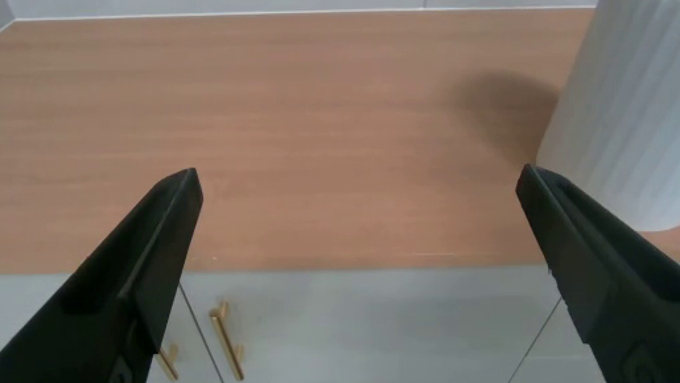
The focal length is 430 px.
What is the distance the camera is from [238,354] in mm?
493

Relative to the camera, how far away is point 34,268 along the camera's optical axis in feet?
1.195

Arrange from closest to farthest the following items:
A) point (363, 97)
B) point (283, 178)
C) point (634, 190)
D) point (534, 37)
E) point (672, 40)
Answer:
point (672, 40)
point (634, 190)
point (283, 178)
point (363, 97)
point (534, 37)

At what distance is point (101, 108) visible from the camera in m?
0.547

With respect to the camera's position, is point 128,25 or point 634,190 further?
point 128,25

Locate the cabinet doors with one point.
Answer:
(305, 341)

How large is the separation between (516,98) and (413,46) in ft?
0.628

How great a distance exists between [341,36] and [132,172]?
0.406 metres

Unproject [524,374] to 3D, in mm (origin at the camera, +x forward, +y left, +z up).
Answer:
(591, -258, -255)

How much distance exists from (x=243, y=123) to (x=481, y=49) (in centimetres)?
39.2

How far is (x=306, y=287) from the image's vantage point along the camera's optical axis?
0.387 meters

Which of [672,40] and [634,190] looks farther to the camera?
[634,190]

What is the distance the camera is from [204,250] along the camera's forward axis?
1.231ft

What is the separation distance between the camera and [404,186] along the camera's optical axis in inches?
17.07

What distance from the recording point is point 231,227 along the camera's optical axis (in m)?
0.395

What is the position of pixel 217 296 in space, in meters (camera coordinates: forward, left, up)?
(0.396, 0.115, -0.099)

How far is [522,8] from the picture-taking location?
804 mm

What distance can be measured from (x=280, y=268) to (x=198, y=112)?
271 millimetres
